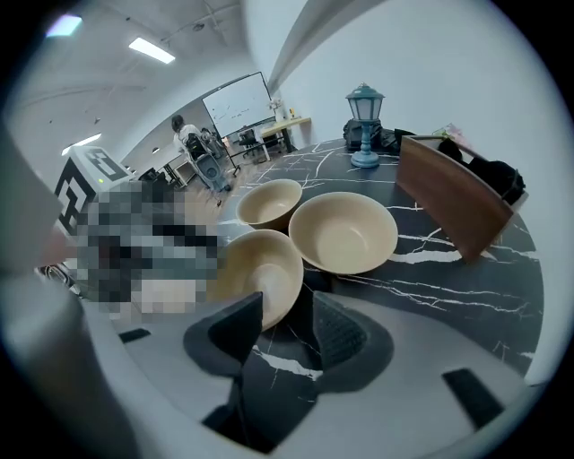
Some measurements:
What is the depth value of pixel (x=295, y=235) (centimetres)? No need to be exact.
~15cm
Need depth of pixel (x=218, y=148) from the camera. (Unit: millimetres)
~3457mm
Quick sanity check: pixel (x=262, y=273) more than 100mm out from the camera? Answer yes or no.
yes
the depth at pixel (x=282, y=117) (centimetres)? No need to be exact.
~158cm
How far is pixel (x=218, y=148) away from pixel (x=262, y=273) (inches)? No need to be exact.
~180in
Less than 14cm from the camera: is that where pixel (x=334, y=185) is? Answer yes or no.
no
